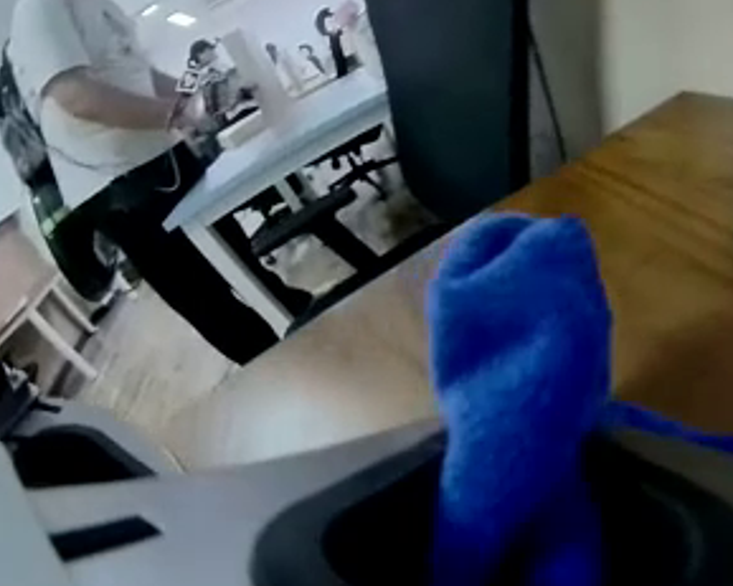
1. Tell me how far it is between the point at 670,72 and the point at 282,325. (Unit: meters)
roughly 1.184 m
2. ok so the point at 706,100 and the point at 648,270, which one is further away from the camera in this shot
the point at 706,100
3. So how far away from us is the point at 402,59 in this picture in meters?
roughly 0.590 m
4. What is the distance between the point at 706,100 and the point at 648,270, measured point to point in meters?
roughly 0.217 m
